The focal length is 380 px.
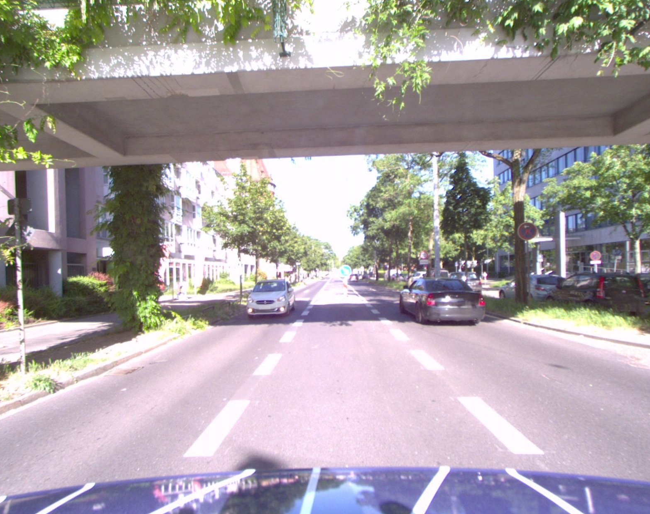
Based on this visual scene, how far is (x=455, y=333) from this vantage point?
1059 centimetres

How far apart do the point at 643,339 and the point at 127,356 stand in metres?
12.2

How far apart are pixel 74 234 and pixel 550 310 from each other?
2269 centimetres

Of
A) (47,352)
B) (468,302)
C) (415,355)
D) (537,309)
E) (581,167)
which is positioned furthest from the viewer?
(581,167)

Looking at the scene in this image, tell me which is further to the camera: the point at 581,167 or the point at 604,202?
the point at 581,167

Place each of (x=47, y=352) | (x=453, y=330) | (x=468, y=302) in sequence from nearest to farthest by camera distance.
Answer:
(x=47, y=352)
(x=468, y=302)
(x=453, y=330)

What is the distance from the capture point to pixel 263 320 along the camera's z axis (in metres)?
14.3

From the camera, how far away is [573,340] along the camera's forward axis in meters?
9.40

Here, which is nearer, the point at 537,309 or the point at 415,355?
the point at 415,355

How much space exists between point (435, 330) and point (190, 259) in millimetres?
33166

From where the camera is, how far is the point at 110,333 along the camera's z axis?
406 inches

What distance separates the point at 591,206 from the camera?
1108 inches

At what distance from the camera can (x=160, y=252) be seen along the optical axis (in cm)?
1062

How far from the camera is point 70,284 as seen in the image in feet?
57.8

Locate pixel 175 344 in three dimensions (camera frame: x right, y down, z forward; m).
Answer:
(-4.05, 2.36, 9.98)

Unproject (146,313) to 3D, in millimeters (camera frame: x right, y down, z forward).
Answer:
(-4854, 1535, 10064)

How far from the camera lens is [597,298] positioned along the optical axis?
1216cm

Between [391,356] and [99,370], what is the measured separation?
5712 mm

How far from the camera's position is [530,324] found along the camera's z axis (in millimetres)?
11294

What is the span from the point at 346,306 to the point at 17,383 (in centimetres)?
1432

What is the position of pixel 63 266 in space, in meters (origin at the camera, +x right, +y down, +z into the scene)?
(-12.87, 0.49, 18.33)

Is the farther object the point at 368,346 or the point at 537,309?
the point at 537,309

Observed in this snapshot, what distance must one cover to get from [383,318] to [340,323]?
173 centimetres
